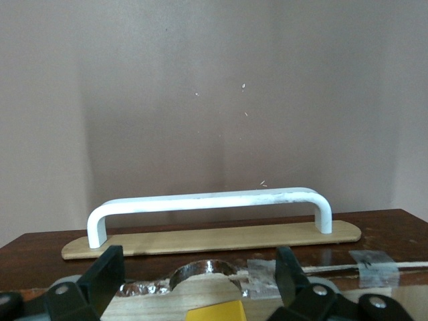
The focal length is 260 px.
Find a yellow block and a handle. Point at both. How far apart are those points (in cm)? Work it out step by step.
Yellow block: at (215, 311), depth ≈ 17.3 cm
Handle: at (206, 203), depth ≈ 20.3 cm
Gap across the image ≈ 6.9 cm
Depth gap = 20.3 - 17.3 = 3.0 cm
Distance = sqrt(gap across the image^2 + depth gap^2) = sqrt(6.9^2 + 3.0^2) = 7.5 cm
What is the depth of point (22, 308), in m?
0.099
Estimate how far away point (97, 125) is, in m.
0.311
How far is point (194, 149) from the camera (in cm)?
31.8
